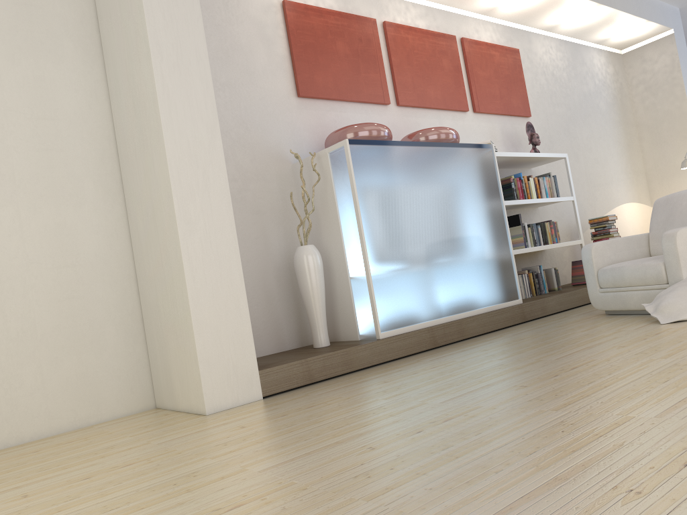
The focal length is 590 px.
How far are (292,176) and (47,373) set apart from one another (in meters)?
2.20

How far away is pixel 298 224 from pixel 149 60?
171cm

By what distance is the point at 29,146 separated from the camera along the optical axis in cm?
349

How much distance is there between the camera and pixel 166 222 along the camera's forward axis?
333 cm

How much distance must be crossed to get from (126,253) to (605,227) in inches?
208

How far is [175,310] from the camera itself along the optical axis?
3.35 metres

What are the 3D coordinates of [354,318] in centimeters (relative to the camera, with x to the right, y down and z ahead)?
(8, 44, 422)

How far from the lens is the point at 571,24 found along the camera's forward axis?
722cm

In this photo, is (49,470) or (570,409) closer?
(570,409)

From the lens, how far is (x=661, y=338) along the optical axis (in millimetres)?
3206

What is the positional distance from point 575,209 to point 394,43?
8.46 ft

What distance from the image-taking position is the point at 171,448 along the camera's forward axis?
254cm

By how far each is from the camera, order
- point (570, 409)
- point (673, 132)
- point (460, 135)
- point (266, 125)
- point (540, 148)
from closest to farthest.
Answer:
point (570, 409) → point (266, 125) → point (460, 135) → point (540, 148) → point (673, 132)

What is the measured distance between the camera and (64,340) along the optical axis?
3459 mm

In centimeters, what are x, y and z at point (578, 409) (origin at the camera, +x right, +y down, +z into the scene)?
(82, 53, 208)

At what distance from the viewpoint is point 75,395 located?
3.45 m

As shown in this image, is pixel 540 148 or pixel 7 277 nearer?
pixel 7 277

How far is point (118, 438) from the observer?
9.64ft

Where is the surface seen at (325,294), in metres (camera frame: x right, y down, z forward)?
(-0.13, 0.27, 4.45)

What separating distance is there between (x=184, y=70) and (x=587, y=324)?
3209 millimetres

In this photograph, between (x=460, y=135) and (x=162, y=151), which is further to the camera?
(x=460, y=135)

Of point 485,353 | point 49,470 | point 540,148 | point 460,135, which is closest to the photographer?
point 49,470

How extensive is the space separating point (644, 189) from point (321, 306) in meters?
6.22
